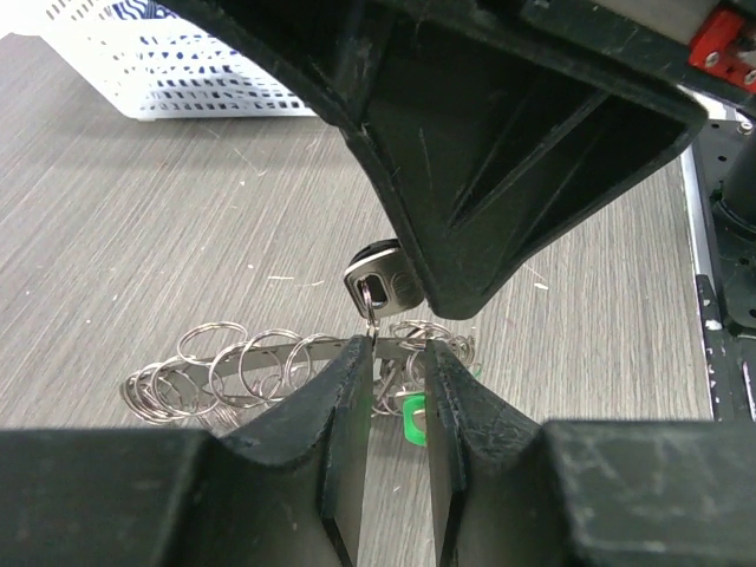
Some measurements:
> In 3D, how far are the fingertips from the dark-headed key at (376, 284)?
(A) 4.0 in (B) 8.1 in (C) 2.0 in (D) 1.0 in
D
